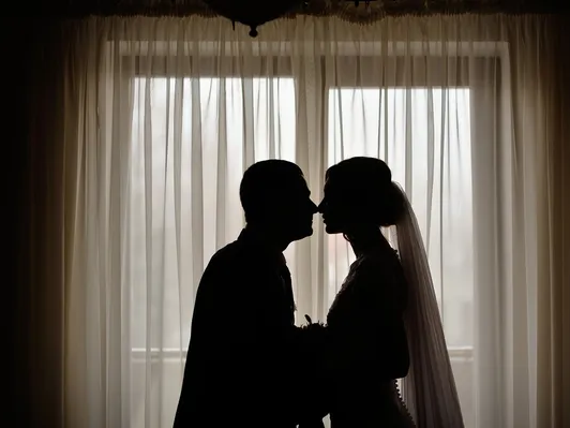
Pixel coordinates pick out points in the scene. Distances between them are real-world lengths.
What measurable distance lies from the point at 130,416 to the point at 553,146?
2.07 metres

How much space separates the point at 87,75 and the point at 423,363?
5.89 ft

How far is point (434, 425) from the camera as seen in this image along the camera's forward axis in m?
1.99

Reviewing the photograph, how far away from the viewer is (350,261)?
2.67 metres

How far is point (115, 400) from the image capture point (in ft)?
8.71

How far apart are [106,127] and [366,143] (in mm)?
1097

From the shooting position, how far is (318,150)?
2.69 metres

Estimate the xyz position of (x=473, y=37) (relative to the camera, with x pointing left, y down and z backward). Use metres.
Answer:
(-0.79, -0.74, -2.72)

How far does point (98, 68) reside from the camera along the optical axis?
274 cm

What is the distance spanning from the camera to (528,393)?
2638 mm

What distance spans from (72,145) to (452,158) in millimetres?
1586

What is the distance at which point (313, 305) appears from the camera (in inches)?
104

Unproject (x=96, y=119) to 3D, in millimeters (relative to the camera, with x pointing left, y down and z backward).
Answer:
(788, -395, -2741)

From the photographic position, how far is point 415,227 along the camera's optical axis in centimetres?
207

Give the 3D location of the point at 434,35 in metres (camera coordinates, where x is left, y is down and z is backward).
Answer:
(-0.63, -0.75, -2.74)

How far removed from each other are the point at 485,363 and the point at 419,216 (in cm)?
66

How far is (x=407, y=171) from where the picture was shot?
2649mm

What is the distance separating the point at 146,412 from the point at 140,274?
1.83 ft
